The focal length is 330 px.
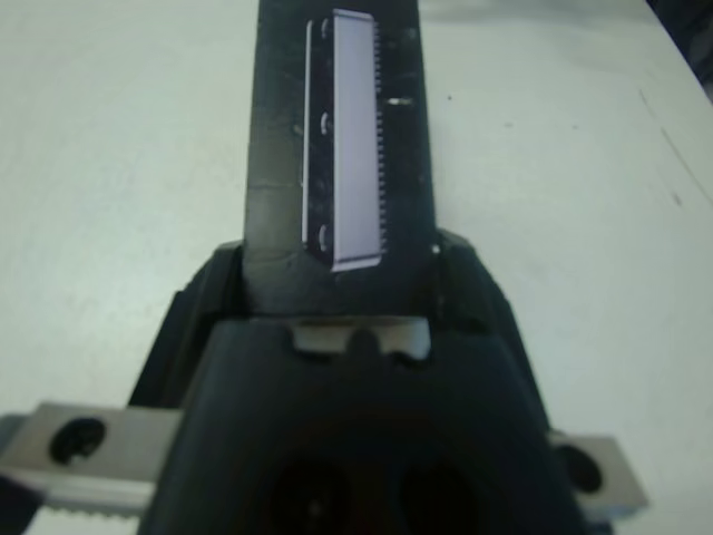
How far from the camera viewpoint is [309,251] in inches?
3.65

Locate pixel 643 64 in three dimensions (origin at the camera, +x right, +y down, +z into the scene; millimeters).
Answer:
(194, -130, 200)

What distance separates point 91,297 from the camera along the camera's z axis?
104 millimetres

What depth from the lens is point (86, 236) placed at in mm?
112

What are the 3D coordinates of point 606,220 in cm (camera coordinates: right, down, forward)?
(12.1, -2.2, 14.6)

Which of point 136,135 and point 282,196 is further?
point 136,135

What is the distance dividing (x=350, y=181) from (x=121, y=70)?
127 millimetres

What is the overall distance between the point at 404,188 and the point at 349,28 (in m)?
0.060

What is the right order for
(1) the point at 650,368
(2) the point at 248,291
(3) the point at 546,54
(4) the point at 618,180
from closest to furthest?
(2) the point at 248,291 → (1) the point at 650,368 → (4) the point at 618,180 → (3) the point at 546,54

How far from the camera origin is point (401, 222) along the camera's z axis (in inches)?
3.78

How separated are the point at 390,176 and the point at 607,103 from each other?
0.168 metres

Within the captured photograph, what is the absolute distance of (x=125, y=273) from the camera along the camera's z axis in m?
0.108

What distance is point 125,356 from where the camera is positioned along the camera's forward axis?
0.098m

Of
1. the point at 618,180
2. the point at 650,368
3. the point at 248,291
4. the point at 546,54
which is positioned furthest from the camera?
the point at 546,54

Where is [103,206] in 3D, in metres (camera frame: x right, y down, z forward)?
(-0.084, -0.022, 0.117)

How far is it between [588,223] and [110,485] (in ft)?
0.591

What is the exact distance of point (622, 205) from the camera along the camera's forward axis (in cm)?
15.0

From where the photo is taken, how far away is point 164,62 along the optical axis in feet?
0.490

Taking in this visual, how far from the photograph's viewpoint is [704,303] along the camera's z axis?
0.134m

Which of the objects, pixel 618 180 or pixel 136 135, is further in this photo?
pixel 618 180

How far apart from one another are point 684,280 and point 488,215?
90 mm

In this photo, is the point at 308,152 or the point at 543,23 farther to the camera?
the point at 543,23

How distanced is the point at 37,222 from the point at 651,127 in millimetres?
290
